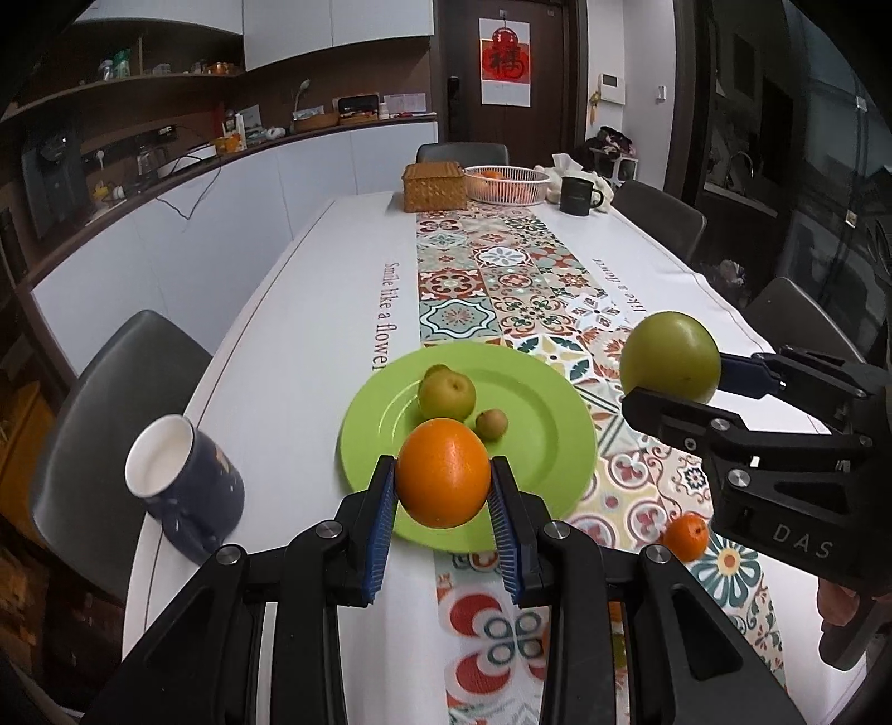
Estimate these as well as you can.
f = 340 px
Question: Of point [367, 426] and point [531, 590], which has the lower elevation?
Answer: The one that's lower is point [367, 426].

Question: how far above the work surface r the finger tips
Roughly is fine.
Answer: The tool tip's height over the work surface is 13 centimetres.

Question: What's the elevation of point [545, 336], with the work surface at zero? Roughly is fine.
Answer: Relative to the work surface, the height of point [545, 336] is 0 centimetres.

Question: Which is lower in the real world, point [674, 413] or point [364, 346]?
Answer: Of point [674, 413] and point [364, 346], point [364, 346] is lower.

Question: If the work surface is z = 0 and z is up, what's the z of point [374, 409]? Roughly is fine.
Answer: Relative to the work surface, the height of point [374, 409] is 2 centimetres.

